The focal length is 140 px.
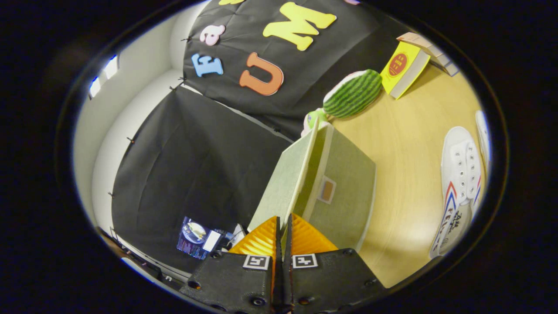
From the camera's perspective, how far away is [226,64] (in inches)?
25.27

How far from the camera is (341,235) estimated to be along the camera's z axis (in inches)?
6.69

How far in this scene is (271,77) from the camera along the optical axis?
2.230ft

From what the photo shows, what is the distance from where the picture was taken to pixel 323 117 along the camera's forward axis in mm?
578

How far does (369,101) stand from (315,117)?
253 millimetres

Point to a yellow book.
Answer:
(403,69)

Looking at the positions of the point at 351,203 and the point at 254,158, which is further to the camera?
the point at 254,158

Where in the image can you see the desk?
(405, 143)

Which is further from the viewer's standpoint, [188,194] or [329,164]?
[188,194]

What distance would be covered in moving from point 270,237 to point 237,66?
3.128 ft

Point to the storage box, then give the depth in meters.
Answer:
(340, 192), 0.191 meters

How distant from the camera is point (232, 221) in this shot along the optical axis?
3.242 ft

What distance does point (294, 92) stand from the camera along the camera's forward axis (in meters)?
0.728

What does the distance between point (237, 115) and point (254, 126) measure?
0.178 metres

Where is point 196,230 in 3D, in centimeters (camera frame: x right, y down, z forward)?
(-62.4, 59.3, 74.1)

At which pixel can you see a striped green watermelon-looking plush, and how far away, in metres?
(353, 93), 0.380 metres

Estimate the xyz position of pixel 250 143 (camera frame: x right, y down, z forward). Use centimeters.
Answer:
(-24.8, -13.3, 106.5)

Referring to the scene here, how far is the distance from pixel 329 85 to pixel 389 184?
637 mm

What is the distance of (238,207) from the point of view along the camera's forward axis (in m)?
1.017

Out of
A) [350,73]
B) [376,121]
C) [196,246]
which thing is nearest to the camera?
[376,121]

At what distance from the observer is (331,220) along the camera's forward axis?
0.168 meters
